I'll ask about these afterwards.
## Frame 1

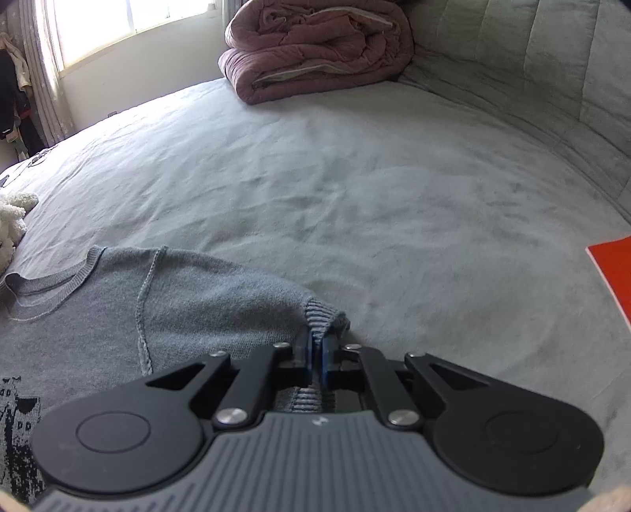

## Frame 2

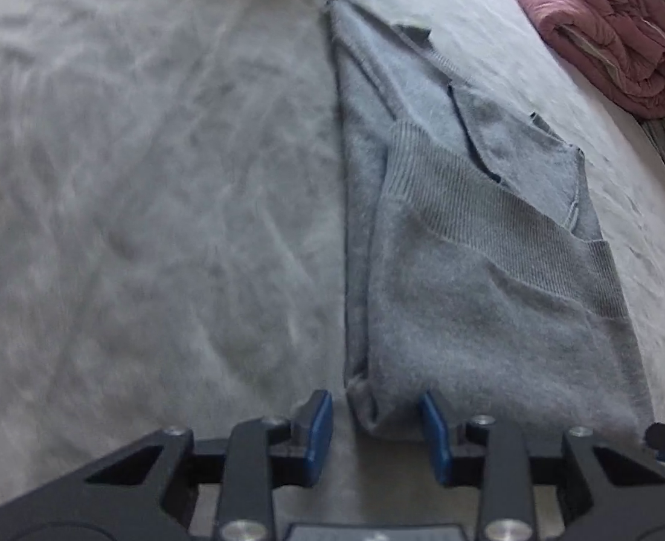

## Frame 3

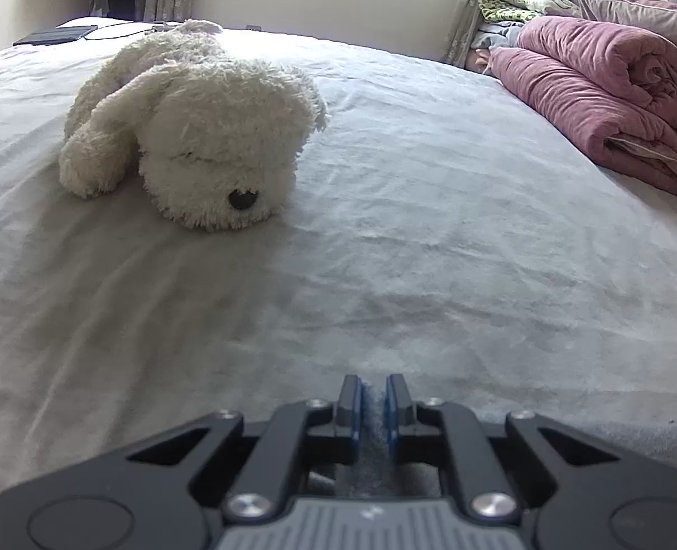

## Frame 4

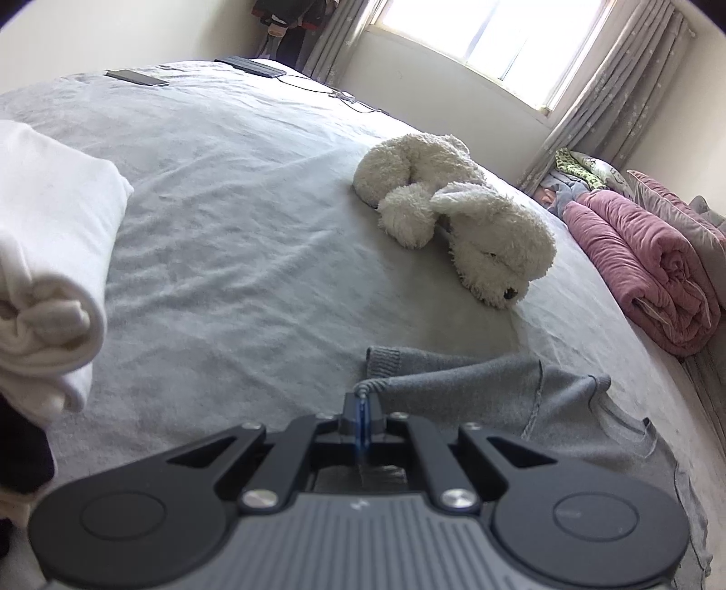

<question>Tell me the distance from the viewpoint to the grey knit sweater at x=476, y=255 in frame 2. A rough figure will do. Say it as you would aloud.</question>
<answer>nine inches</answer>
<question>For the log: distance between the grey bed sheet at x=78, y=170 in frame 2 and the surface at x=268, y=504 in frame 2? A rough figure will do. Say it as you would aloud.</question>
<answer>six inches</answer>
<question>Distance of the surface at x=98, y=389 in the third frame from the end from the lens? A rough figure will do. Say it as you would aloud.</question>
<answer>five inches</answer>
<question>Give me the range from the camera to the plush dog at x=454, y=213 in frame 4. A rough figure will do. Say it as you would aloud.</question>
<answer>thirteen inches</answer>
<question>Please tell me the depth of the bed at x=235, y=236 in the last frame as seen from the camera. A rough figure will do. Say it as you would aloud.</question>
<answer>ten inches</answer>
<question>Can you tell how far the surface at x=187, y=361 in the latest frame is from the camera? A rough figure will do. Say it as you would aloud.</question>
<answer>six inches</answer>
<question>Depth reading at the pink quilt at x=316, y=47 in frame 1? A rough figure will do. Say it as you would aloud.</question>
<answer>twenty-four inches</answer>
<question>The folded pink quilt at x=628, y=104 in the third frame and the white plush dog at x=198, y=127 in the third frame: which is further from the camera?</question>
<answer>the folded pink quilt</answer>
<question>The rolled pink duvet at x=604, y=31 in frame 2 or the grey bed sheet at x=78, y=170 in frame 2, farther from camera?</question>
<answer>the rolled pink duvet</answer>
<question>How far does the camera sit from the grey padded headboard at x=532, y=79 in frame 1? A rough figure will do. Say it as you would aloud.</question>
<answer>fifteen inches</answer>
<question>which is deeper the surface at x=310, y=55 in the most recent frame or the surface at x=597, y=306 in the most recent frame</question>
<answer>the surface at x=310, y=55 in the most recent frame</answer>
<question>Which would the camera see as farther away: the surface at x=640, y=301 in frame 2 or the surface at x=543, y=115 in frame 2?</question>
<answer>the surface at x=543, y=115 in frame 2</answer>
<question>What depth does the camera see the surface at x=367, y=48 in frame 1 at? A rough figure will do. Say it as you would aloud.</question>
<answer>twenty-six inches</answer>
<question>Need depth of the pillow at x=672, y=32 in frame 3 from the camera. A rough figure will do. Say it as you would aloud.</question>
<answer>twenty-two inches</answer>
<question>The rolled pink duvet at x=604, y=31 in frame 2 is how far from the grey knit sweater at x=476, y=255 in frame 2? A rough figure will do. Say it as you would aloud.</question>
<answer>thirty-eight inches</answer>
